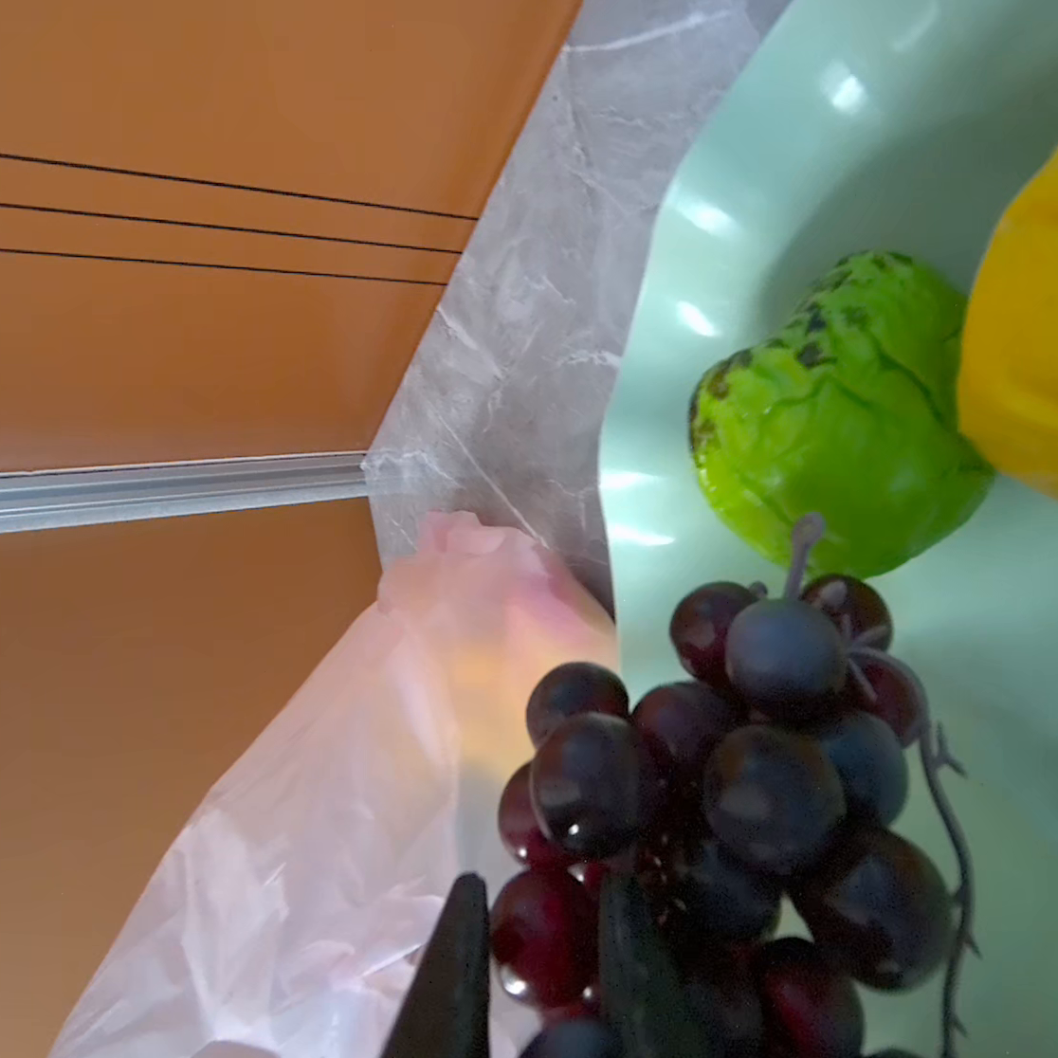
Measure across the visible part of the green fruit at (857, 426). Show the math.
Physical size ~ 5.5 cm
Edges: (779, 331), (946, 534)
Size in the image = sqrt((946 - 779)**2 + (534 - 331)**2) = 263 px
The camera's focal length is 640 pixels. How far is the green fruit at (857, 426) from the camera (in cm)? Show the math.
Depth = focal length * physical size / size in the image = 640 * 5.5 / 263 = 13.4 cm
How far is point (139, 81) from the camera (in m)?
0.312
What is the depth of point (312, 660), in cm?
73.6
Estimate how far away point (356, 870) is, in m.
0.219
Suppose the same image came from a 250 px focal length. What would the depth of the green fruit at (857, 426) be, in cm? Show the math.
Depth = focal length * physical size / size in the image = 250 * 5.5 / 263 = 5.2 cm
